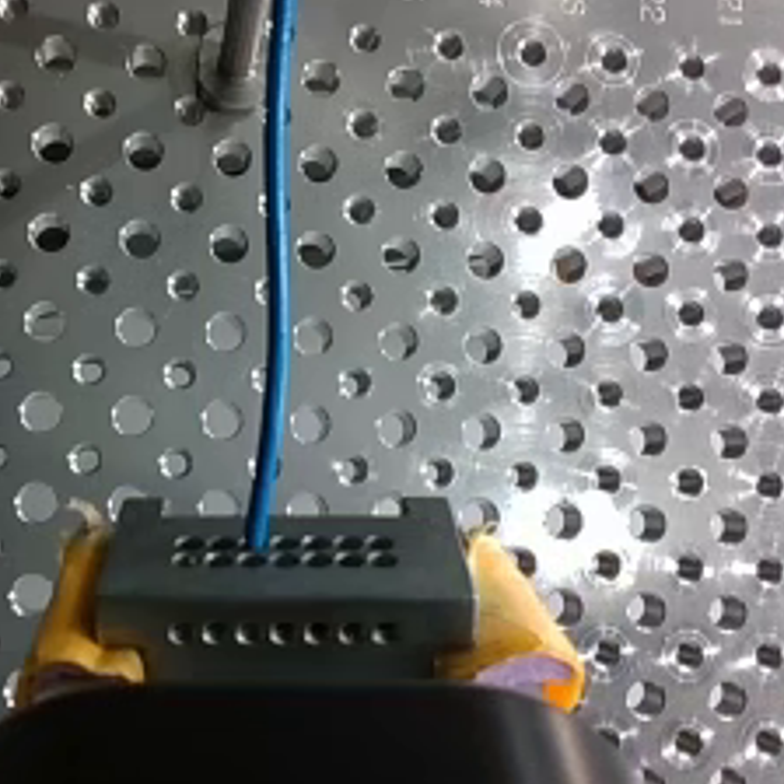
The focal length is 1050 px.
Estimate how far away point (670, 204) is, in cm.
25.3
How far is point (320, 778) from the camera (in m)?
0.075
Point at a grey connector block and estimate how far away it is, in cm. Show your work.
Position in the image: (330, 610)
Edges: (99, 594), (470, 590)
Apparent size = √((470 − 99)² + (594 − 590)²) = 371 px
True size ≈ 4.1 cm
Depth = focal length × true size / apparent size = 1050 × 4.1 / 371 = 11.6 cm
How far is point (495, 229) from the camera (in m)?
0.247
